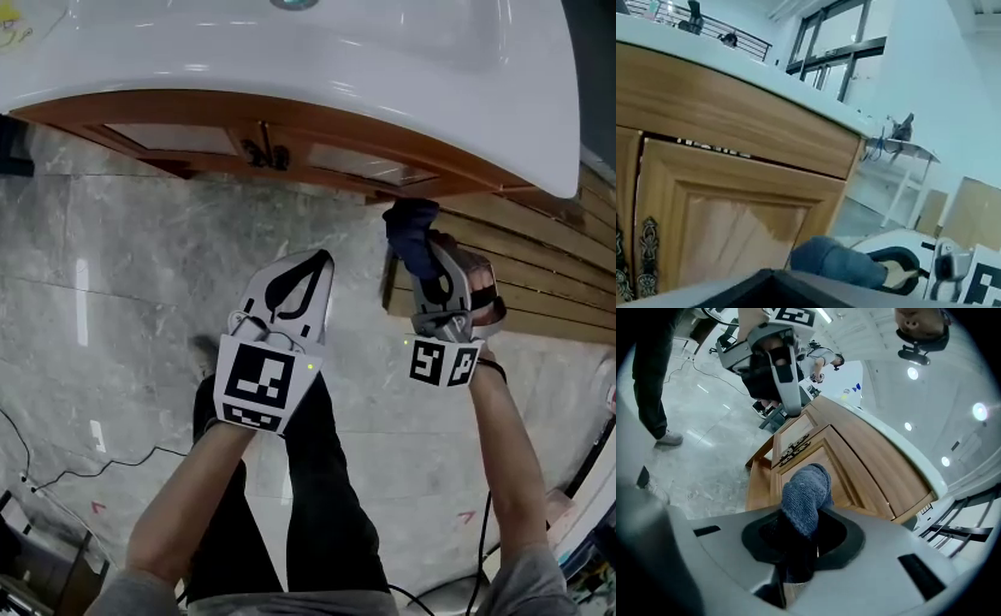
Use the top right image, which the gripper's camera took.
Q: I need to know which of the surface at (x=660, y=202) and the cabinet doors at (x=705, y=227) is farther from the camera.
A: cabinet doors at (x=705, y=227)
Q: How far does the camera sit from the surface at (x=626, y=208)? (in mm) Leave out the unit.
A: 124
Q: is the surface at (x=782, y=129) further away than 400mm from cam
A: no
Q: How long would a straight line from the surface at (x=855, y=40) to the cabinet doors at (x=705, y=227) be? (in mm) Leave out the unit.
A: 4474
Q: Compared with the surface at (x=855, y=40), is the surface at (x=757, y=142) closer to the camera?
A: yes
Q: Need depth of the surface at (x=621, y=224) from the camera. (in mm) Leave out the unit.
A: 121
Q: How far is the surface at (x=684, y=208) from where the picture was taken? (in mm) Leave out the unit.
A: 166
